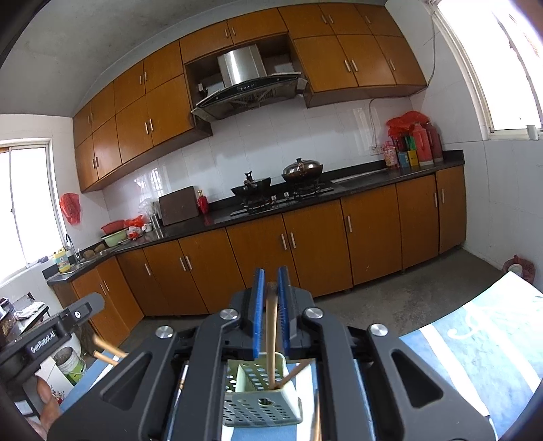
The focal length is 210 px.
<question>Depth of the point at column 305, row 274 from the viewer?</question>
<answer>5 feet</answer>
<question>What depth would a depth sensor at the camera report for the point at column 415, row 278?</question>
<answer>4 feet</answer>
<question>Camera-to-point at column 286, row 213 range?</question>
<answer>4 feet</answer>
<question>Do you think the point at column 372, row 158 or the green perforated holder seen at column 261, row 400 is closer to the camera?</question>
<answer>the green perforated holder seen at column 261, row 400</answer>
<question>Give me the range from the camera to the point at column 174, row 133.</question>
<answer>5 feet</answer>
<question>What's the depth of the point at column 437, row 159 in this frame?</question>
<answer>4 feet</answer>
